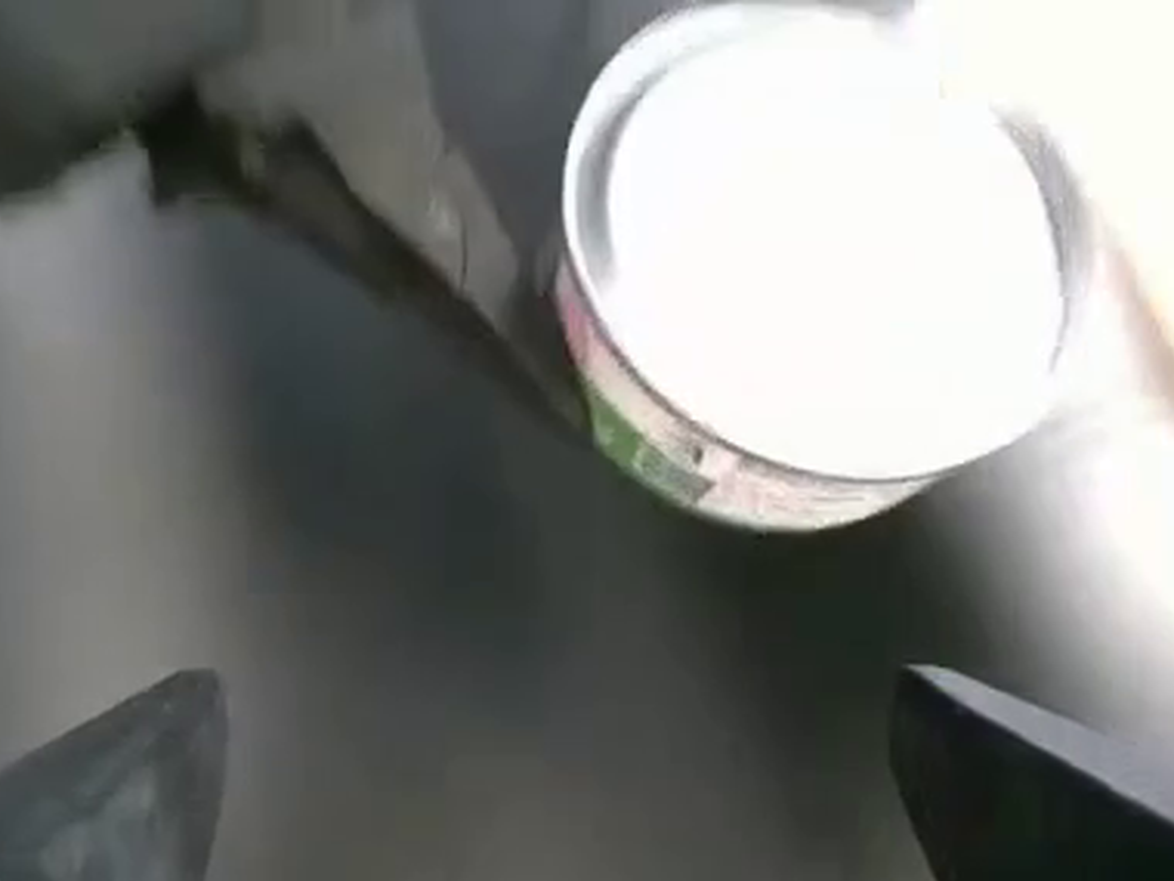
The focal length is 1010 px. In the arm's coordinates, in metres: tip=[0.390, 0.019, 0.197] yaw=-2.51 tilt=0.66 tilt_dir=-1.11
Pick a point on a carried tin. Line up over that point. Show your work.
Carried tin: pixel (820, 264)
Where the gripper would land: (443, 808)
Gap right in the picture ~ 0.044 m
Gap up in the picture ~ 0.076 m
Picture right, in the arm's axes = (cos(yaw), sin(yaw)) = (cos(-2.51), sin(-2.51)) = (-0.807, -0.590)
Picture up, in the arm's axes = (-sin(yaw), cos(yaw)) = (0.590, -0.807)
Move = gap right * picture right + gap up * picture up = 0.044 * (-0.807, -0.590) + 0.076 * (0.590, -0.807) = (0.009, -0.087) m
Target = tip + move = (0.390, 0.019) + (0.009, -0.087) = (0.399, -0.068) m
Length of the move = sqrt(0.009**2 + (-0.087)**2) = 0.087 m
Lined up before the move (within 0.02 m)? 0.087 >= 0.02, so no
